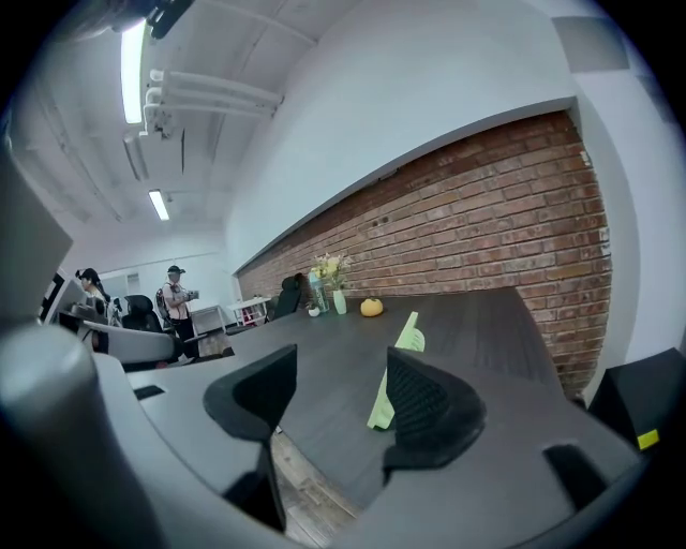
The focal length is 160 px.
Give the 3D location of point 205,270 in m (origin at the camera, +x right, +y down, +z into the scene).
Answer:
(-3.740, 0.014, 3.706)

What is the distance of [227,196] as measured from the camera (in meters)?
3.17

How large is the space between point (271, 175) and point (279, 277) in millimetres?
1240

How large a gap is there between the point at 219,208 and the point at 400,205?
4.62m

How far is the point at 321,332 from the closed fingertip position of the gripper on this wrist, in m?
0.59

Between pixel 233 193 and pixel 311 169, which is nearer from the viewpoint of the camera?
pixel 311 169

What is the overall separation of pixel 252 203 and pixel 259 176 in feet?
1.43

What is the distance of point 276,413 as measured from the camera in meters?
0.06

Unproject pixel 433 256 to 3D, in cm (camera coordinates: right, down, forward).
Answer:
(46.7, -6.8, 74.7)

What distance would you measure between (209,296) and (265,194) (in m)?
3.77

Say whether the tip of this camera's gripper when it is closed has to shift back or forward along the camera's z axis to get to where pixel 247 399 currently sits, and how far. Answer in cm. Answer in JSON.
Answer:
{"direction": "back", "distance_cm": 5.7}

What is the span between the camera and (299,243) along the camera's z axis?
157.6 cm

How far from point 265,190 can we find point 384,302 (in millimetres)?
1750

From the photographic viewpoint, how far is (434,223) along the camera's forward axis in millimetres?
713

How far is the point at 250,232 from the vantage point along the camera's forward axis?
223.7cm

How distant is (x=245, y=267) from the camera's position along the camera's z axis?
327.4cm

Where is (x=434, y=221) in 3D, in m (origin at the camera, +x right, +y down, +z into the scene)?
(0.459, -0.239, 0.710)

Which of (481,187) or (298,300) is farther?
(298,300)

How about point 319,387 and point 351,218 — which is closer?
point 319,387

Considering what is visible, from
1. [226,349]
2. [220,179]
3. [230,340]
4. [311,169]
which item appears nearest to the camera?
[230,340]

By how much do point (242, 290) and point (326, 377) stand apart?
4490mm

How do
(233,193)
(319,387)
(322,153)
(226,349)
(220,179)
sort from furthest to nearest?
(233,193), (220,179), (226,349), (322,153), (319,387)

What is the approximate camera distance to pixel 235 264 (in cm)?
345.9

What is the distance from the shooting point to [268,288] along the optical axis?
2457 millimetres

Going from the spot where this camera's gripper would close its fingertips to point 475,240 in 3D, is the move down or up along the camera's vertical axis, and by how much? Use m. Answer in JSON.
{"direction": "up", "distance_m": 0.185}

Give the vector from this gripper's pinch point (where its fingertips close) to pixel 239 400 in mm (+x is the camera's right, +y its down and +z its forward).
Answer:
(-31, -4, -61)

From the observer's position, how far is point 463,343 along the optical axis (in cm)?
32.6
